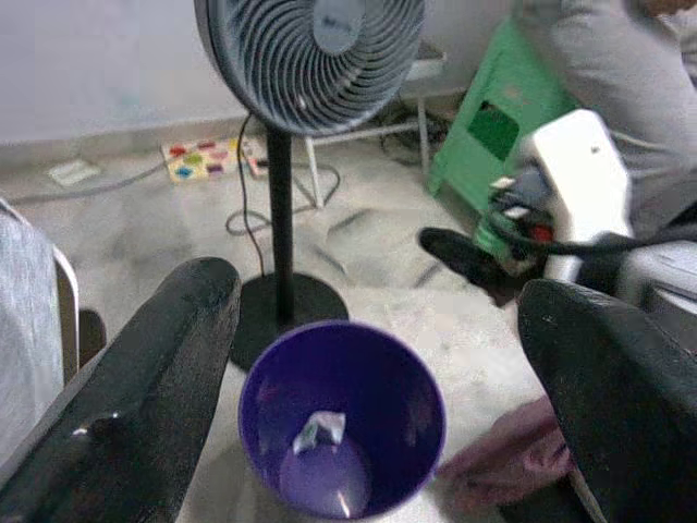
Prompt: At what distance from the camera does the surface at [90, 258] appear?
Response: Roughly 1015 millimeters.

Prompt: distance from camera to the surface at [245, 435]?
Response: Roughly 538 millimeters.

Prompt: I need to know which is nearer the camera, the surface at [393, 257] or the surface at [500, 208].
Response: The surface at [500, 208].

